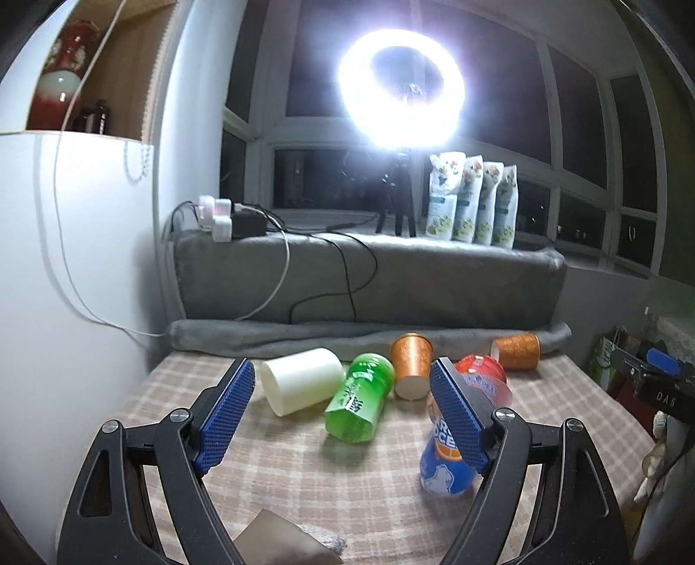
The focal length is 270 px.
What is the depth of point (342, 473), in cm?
23.5
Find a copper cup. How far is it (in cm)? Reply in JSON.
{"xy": [411, 364], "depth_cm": 35.3}
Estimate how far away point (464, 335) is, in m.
0.445
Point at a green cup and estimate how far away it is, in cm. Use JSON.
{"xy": [360, 397], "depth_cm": 28.3}
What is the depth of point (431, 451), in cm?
20.1
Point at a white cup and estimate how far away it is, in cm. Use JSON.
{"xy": [302, 380], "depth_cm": 30.6}
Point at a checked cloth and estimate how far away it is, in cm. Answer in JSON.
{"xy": [356, 478], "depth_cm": 23.0}
